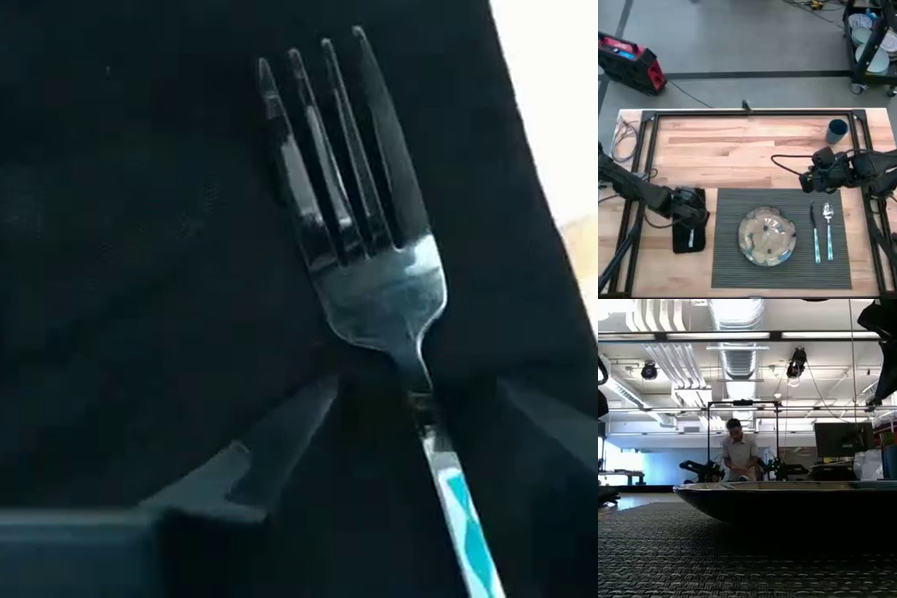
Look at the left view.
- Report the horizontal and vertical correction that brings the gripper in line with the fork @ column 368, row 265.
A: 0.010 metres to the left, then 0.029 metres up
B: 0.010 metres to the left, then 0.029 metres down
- A: 0.010 metres to the left, then 0.029 metres up
